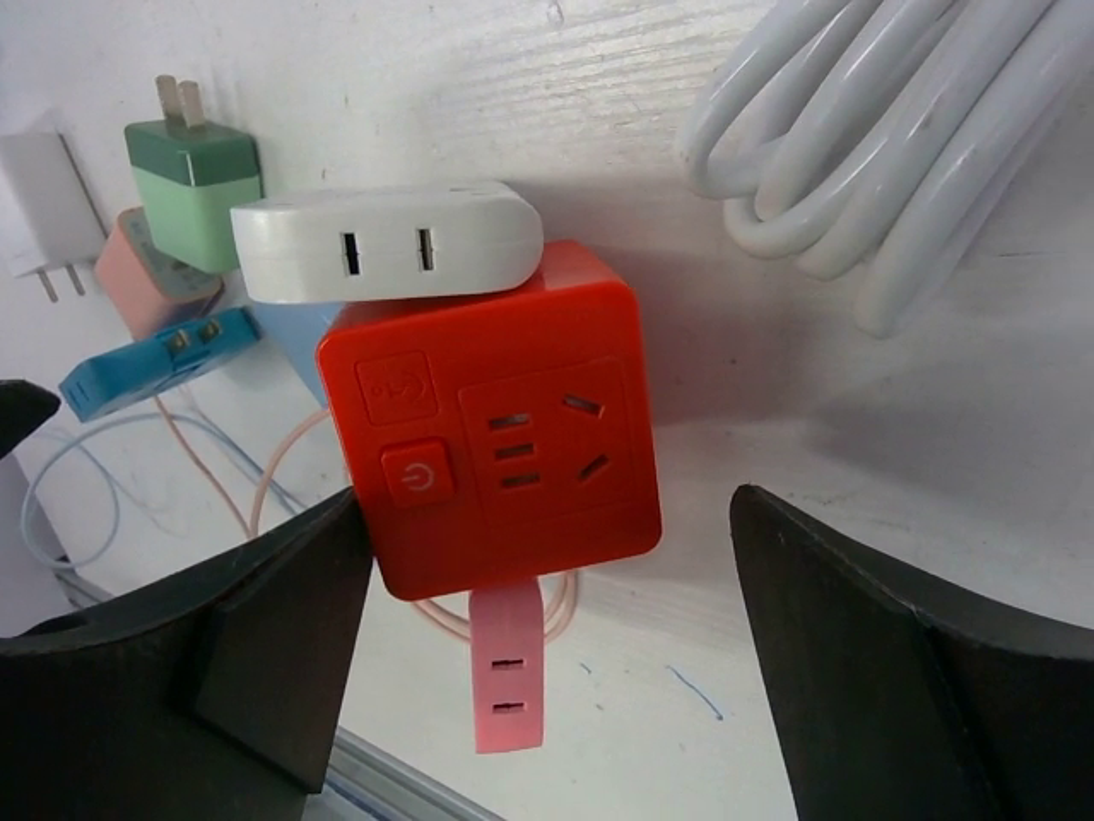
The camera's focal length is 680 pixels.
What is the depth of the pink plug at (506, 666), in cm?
15.5
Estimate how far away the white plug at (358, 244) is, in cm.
11.9
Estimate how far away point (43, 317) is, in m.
0.414
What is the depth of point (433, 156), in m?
0.189
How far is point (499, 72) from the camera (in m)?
0.166
